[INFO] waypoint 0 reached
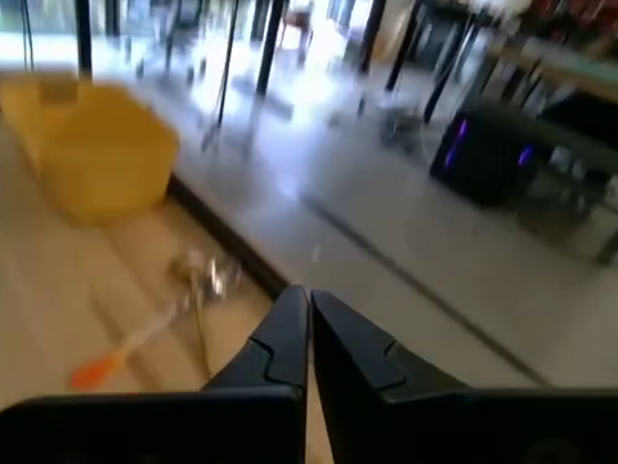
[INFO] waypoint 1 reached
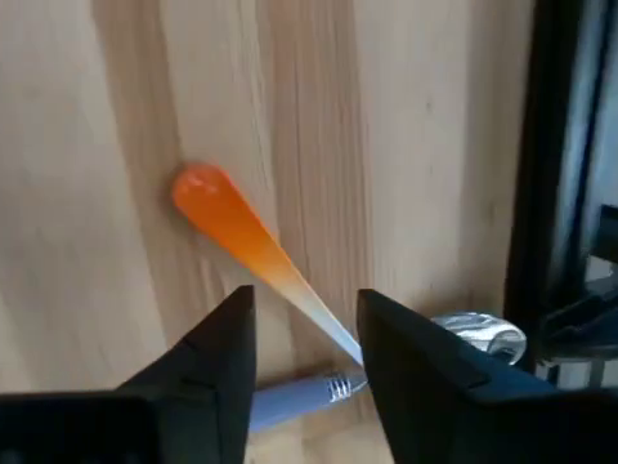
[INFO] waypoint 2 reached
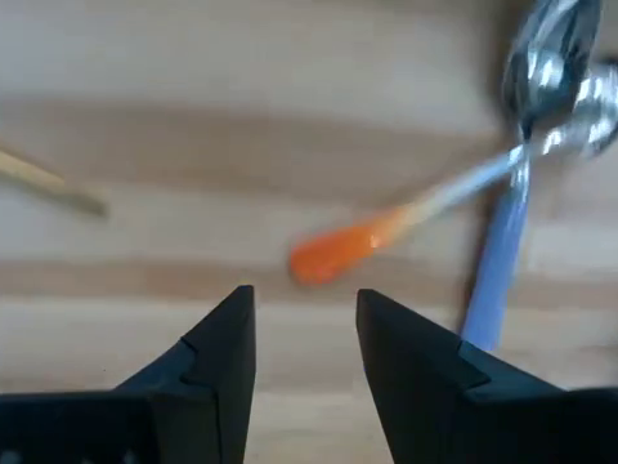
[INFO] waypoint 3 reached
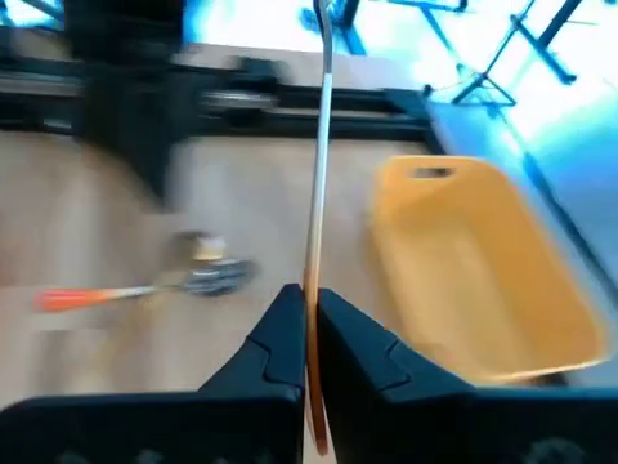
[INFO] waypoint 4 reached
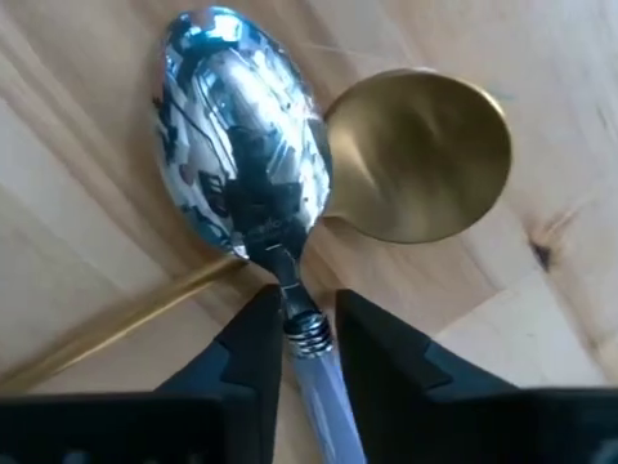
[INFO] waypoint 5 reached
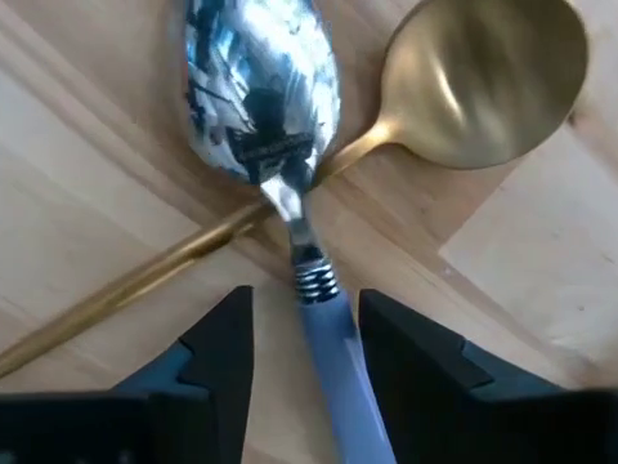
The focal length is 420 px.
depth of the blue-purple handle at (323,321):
0.10 m
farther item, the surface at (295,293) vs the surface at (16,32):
the surface at (295,293)
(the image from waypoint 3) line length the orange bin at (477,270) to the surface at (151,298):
0.31 m
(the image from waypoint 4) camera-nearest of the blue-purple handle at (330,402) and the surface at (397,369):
the surface at (397,369)
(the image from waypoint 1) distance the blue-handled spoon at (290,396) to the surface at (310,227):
0.06 m
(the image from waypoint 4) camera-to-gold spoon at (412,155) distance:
0.08 m
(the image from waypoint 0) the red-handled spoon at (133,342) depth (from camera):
0.32 m
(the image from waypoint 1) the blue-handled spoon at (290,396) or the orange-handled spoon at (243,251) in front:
the orange-handled spoon
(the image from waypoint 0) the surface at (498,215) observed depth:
2.64 m
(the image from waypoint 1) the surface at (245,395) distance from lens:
0.08 m
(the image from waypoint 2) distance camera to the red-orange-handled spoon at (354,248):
0.18 m
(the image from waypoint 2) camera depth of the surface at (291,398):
0.19 m
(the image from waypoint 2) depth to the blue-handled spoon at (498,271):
0.19 m
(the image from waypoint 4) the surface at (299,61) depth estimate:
0.08 m
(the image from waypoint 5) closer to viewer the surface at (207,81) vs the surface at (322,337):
the surface at (207,81)
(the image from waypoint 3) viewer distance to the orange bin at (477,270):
0.42 m
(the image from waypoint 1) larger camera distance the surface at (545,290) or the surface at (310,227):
the surface at (545,290)
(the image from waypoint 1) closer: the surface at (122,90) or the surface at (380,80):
the surface at (122,90)
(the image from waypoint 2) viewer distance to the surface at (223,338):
0.07 m
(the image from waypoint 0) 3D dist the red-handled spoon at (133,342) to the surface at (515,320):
1.87 m
